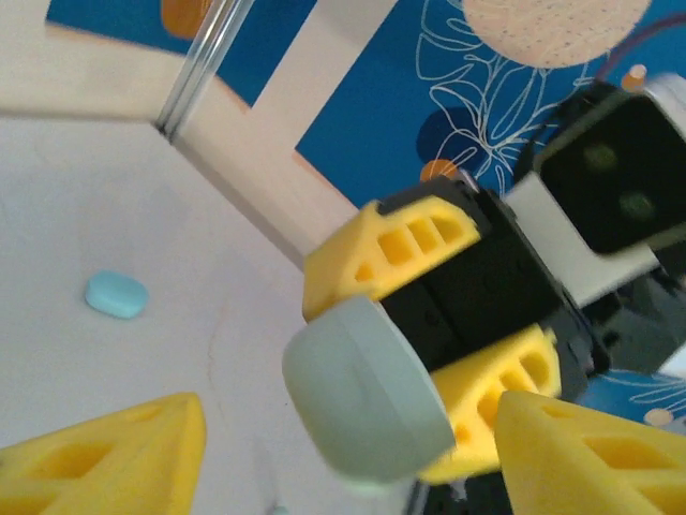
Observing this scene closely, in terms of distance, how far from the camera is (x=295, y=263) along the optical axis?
75.8 centimetres

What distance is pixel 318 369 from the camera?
82 mm

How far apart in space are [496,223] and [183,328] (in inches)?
16.28

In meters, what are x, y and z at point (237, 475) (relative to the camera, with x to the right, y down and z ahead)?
(-0.101, 0.208, 0.397)

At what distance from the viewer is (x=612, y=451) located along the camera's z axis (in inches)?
2.66

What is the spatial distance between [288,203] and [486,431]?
2.310 feet

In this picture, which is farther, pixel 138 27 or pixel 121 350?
pixel 138 27

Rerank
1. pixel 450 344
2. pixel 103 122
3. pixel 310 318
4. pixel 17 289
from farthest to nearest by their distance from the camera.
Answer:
pixel 103 122
pixel 17 289
pixel 450 344
pixel 310 318

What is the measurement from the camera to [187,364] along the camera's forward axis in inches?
17.79

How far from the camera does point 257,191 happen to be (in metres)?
0.805

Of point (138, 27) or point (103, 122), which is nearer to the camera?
point (138, 27)

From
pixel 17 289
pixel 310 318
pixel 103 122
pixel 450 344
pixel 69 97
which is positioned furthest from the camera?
pixel 103 122

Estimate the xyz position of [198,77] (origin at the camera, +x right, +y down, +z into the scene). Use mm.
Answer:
(-266, -328, 769)

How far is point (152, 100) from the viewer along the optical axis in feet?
2.494

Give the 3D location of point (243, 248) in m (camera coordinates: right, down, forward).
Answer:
(-0.158, -0.013, 0.668)

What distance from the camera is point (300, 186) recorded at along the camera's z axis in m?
0.769

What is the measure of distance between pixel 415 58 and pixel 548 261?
571 millimetres

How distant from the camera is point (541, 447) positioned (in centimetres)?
7.1

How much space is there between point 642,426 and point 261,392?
1.505 feet

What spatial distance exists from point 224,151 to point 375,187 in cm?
31.0

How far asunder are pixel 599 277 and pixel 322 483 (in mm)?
395

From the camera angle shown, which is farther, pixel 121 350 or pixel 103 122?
pixel 103 122

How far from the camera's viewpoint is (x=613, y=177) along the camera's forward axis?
0.129m
